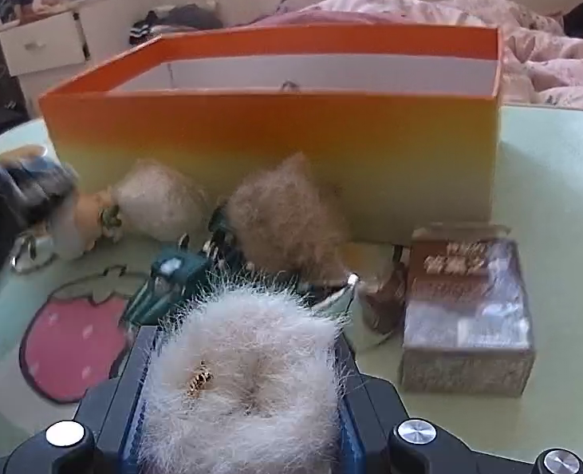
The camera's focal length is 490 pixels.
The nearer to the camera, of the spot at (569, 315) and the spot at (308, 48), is the spot at (569, 315).
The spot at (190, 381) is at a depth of 97 mm.
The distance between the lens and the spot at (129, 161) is 234 mm.
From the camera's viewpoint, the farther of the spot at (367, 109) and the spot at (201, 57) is the spot at (201, 57).
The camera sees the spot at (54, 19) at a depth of 1259 mm.
